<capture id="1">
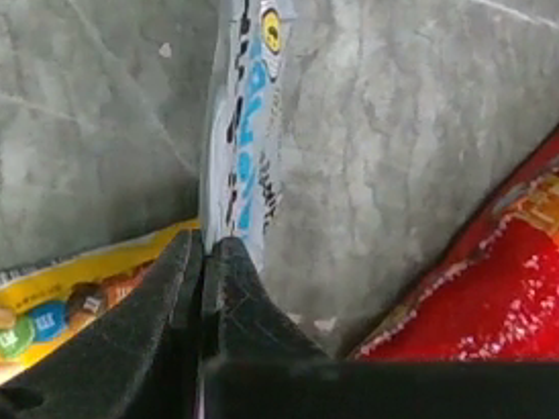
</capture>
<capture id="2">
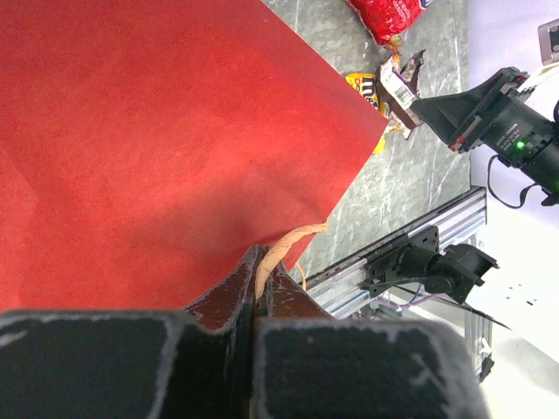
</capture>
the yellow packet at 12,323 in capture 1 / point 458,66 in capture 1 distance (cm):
16.6
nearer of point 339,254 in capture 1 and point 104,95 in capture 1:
point 104,95 in capture 1
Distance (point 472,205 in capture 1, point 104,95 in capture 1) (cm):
15.9
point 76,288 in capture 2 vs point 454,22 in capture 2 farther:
point 454,22 in capture 2
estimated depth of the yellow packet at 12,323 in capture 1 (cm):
20.8
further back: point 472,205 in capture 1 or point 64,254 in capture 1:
point 472,205 in capture 1
